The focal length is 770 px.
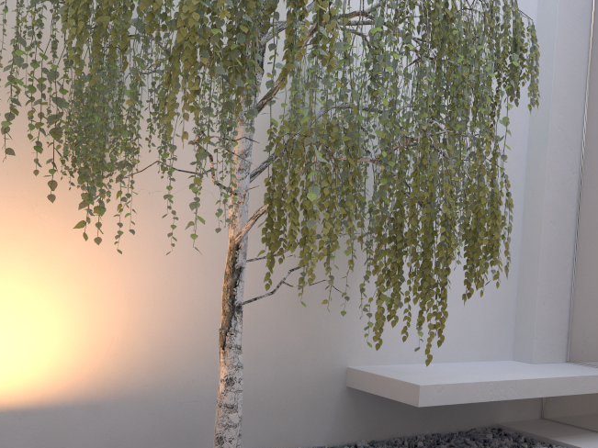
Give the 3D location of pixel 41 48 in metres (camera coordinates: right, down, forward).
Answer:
(-1.02, -0.70, 3.53)

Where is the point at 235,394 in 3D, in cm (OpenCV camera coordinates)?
(-24, 69, 321)

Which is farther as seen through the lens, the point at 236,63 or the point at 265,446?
the point at 265,446

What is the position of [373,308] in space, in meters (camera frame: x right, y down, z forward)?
(0.40, 0.46, 4.17)

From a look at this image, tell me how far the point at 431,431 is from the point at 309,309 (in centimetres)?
108

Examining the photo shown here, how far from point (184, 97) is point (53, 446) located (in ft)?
6.20

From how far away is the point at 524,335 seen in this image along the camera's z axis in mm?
4518

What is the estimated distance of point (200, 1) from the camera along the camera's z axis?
85.0 inches

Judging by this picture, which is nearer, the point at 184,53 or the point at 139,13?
the point at 184,53

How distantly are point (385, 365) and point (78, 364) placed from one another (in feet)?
4.99

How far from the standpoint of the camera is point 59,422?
3.51m

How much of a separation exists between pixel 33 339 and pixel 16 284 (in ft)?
0.77

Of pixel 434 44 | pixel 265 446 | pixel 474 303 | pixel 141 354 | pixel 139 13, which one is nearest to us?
pixel 139 13

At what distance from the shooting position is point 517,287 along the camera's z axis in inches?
182

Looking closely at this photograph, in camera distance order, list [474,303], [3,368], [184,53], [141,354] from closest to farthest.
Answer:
[184,53]
[3,368]
[141,354]
[474,303]

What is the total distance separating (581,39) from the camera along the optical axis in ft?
15.2

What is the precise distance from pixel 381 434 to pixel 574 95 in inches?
91.8

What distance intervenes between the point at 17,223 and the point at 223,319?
36.5 inches

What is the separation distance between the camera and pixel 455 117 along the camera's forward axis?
278 centimetres

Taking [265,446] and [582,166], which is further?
[582,166]

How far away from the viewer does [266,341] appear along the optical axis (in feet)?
12.8

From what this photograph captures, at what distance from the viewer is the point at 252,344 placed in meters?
3.88

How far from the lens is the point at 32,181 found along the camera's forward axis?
3.50 meters
